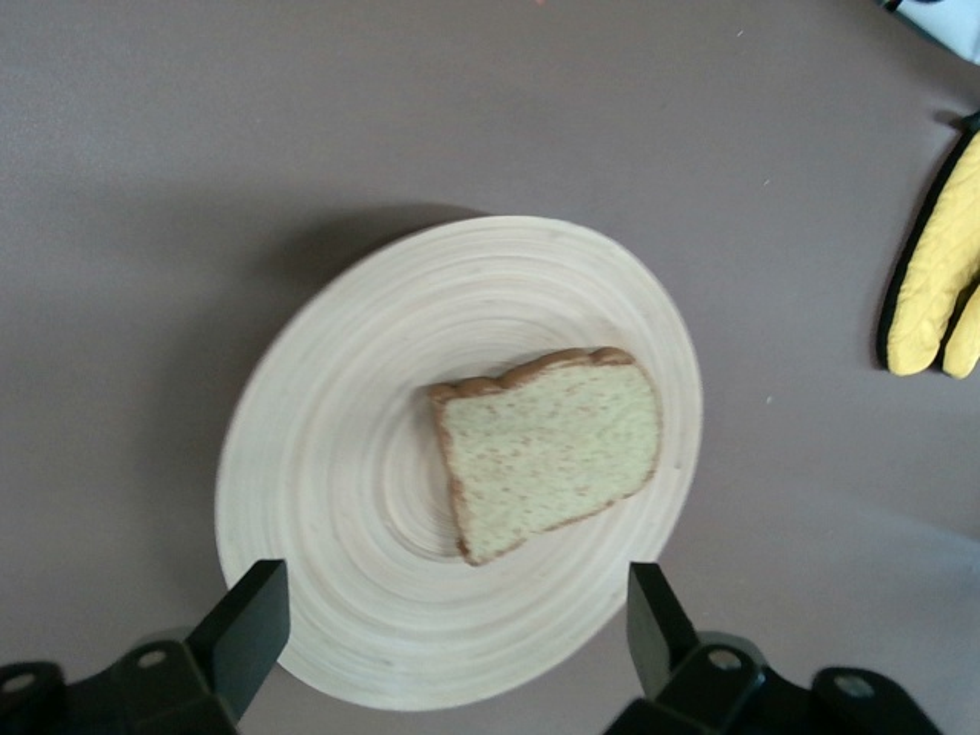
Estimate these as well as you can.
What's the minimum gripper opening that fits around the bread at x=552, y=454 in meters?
The bread at x=552, y=454: about 0.143 m.
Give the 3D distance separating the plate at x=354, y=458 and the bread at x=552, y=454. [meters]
My estimate is 0.119 m.
